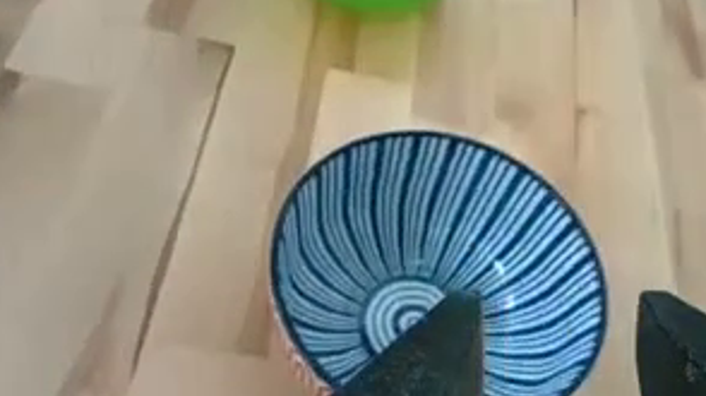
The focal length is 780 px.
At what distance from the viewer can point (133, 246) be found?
324 mm

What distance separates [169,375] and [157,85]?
0.452 ft

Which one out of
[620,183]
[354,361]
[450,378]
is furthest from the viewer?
[620,183]

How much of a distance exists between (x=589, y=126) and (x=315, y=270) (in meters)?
0.191

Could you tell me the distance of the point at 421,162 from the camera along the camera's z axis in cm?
30.4

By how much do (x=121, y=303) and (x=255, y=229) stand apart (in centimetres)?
5.9

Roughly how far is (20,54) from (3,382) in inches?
5.91

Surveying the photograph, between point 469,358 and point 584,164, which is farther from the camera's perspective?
point 584,164

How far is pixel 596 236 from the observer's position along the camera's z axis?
1.199ft

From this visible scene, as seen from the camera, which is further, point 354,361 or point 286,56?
point 286,56

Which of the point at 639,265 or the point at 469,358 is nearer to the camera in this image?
the point at 469,358

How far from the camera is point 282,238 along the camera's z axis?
0.269 m

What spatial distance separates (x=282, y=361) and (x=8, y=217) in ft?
0.385

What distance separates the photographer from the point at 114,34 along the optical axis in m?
0.383

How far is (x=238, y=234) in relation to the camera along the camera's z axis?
0.334 metres

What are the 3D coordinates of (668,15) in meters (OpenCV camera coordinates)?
(0.206, -0.120, 0.481)

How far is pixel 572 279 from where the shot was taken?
0.287 m

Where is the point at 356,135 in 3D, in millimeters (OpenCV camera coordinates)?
(3, -29, 373)

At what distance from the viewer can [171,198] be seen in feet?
1.108

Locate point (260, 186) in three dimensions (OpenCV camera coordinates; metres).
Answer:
(-0.038, -0.005, 0.349)

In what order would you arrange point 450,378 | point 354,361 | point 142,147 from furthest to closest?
point 142,147 > point 354,361 > point 450,378

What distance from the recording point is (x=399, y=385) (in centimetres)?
7.6

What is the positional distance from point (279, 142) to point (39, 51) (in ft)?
0.365
